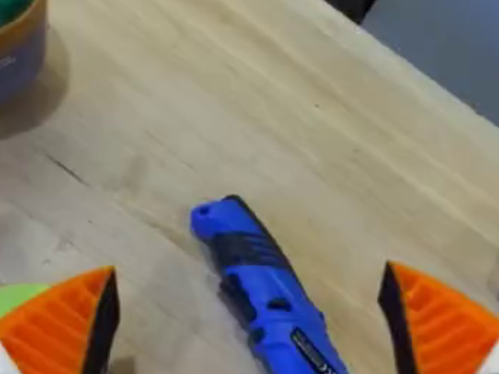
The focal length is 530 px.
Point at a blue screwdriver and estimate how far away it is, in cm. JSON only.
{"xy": [282, 319], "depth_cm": 35.5}
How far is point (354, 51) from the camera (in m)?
0.53
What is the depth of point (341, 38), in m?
0.53
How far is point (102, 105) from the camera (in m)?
0.42
